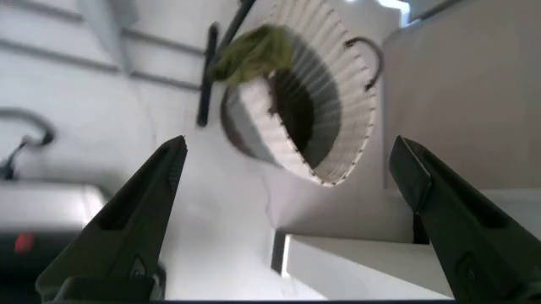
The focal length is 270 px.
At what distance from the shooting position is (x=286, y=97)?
111.2cm

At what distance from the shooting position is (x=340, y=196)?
1283 millimetres

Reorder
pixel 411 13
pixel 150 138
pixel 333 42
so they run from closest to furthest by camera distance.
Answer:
pixel 333 42
pixel 150 138
pixel 411 13

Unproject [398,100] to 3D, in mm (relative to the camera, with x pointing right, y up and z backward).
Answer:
(661, 266, -1397)

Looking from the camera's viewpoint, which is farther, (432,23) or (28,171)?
(432,23)

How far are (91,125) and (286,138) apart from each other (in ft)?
2.197

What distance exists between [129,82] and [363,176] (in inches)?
42.77

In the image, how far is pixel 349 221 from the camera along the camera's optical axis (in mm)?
1293

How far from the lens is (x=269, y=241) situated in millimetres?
1121

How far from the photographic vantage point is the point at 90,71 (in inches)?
35.94

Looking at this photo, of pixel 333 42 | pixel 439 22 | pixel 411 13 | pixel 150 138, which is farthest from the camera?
pixel 411 13

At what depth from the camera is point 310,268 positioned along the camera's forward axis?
2.848 feet

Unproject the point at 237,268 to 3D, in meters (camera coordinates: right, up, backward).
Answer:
(-0.118, -0.448, -1.062)

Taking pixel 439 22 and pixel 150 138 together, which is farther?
pixel 439 22

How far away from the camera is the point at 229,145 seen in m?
1.086

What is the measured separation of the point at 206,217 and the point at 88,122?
51.3 centimetres

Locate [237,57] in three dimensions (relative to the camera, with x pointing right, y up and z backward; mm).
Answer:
(-71, 213, -621)

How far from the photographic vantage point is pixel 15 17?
846 millimetres

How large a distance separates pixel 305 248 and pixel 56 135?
0.878 m

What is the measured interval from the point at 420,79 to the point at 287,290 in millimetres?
1134

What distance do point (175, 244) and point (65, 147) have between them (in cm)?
47.8

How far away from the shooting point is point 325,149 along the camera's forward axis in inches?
35.91
